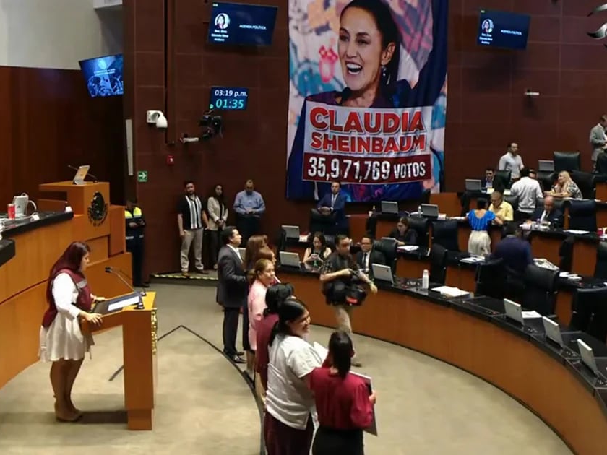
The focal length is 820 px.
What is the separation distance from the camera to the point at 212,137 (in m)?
14.2

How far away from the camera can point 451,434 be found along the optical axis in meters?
6.91

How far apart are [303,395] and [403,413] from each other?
306 centimetres

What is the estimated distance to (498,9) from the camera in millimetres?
16219

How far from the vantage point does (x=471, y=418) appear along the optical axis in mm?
7314

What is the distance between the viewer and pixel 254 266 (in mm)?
7081

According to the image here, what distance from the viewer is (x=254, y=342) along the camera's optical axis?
718cm

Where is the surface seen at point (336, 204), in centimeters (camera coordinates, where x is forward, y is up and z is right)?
(1393, 38, 55)

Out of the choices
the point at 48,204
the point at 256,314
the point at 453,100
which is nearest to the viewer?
the point at 256,314

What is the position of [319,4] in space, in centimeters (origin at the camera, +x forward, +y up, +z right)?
(1456, 393, 28)

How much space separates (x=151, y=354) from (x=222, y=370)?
80.2 inches

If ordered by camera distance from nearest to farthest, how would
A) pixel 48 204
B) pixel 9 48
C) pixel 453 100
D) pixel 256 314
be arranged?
pixel 256 314, pixel 48 204, pixel 9 48, pixel 453 100

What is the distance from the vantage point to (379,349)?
31.5ft

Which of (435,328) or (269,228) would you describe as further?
(269,228)

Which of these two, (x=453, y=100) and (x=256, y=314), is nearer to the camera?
(x=256, y=314)

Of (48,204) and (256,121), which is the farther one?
(256,121)

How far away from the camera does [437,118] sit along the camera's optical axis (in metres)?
15.9

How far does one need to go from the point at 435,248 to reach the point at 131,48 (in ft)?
20.9

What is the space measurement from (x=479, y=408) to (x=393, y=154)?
8.44 meters

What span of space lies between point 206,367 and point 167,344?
1129 mm

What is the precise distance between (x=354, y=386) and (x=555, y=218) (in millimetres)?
8935

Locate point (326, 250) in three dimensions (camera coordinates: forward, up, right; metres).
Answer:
(11.01, -0.31, 0.31)

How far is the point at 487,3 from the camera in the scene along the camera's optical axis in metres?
16.1
